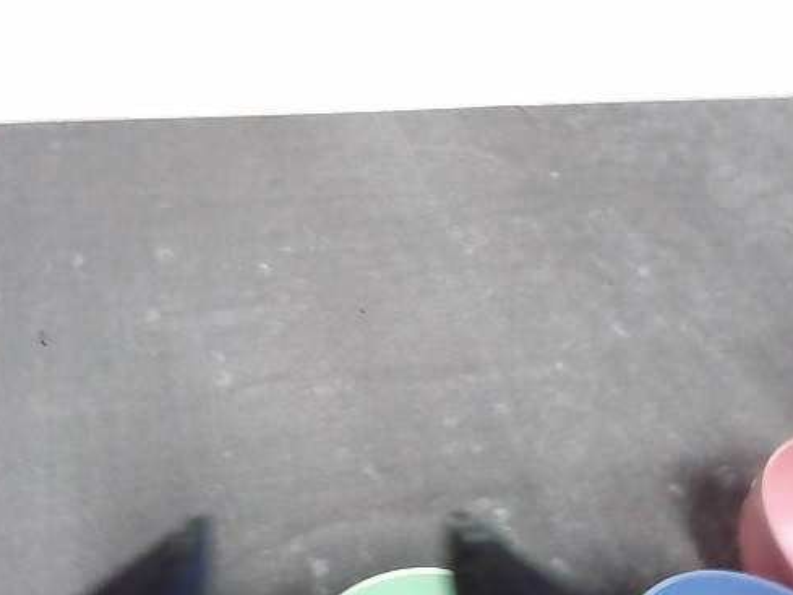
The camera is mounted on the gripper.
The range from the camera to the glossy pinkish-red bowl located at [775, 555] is 15.3 inches.
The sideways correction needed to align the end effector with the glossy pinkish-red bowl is 9.2 inches right.
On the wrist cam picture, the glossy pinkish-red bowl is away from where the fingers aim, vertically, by 5.7 inches down.
